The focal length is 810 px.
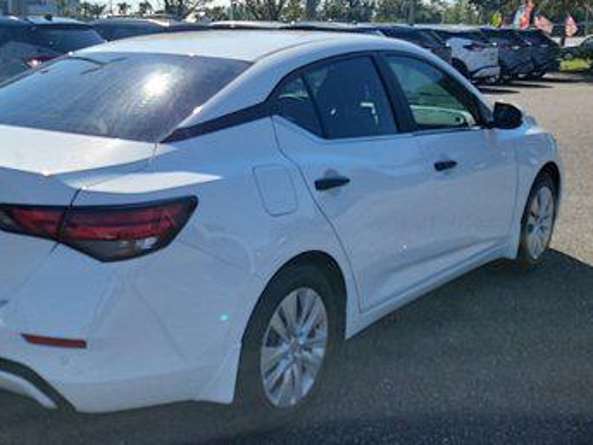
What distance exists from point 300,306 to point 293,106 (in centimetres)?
83

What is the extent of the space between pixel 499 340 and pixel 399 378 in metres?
0.79

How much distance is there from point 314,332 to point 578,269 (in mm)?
2954

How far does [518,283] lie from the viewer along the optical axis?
5.37 m

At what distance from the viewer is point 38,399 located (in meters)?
2.65

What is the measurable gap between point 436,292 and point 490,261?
1.22 feet

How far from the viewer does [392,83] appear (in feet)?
13.4

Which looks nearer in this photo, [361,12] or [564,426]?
[564,426]

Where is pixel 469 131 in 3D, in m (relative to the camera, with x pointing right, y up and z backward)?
(0.94, 0.50, -4.58)

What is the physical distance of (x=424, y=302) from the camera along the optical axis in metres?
4.96

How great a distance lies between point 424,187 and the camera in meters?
4.03

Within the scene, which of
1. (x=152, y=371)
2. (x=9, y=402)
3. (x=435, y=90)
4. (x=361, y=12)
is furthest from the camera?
(x=361, y=12)

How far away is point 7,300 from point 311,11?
60.2ft

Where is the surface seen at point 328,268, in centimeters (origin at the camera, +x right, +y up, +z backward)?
(13, -19, -340)

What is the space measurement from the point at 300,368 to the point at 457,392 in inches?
33.4

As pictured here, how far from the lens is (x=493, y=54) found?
2372 centimetres

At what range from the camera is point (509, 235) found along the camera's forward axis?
203 inches

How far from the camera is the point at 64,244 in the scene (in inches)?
99.4

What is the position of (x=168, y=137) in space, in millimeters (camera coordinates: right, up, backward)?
(-466, 310, -2890)

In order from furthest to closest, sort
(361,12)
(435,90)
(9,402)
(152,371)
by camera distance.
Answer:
1. (361,12)
2. (435,90)
3. (9,402)
4. (152,371)

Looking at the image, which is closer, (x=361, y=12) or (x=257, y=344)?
(x=257, y=344)

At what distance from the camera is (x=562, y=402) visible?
12.4 feet

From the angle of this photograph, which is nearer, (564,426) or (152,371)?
(152,371)
